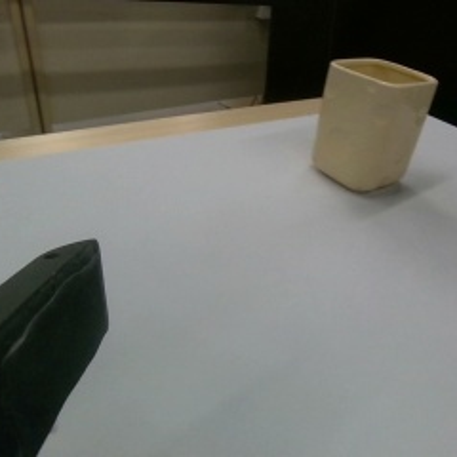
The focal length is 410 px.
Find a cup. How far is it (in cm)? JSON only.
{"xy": [377, 92], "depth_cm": 35.0}
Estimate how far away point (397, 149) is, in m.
0.39
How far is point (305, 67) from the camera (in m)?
1.41
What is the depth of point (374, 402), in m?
0.22
